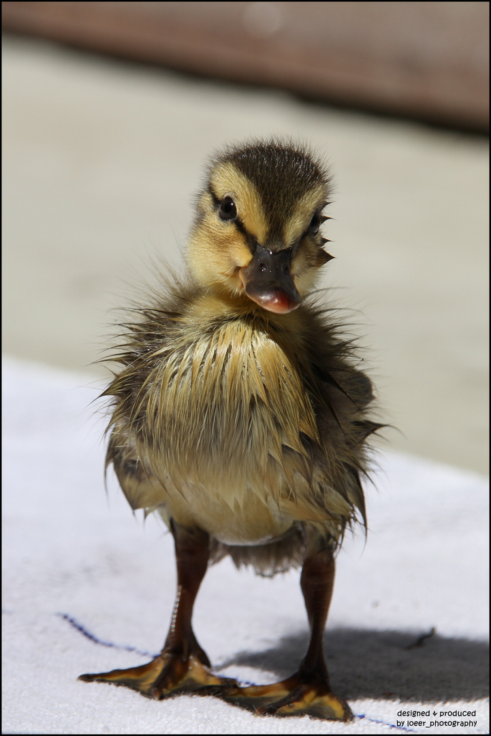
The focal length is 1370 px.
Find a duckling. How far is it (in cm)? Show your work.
Location: (243, 417)
Opposite edges: (239, 704), (252, 144)
Apparent size = sqrt((252 - 239)^2 + (704 - 144)^2) = 560 px
True size ≈ 12.7 cm
Depth = focal length * true size / apparent size = 1370 * 12.7 / 560 = 31.1 cm
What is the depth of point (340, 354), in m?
0.320
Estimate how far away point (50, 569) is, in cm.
39.4
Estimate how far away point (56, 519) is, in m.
0.426
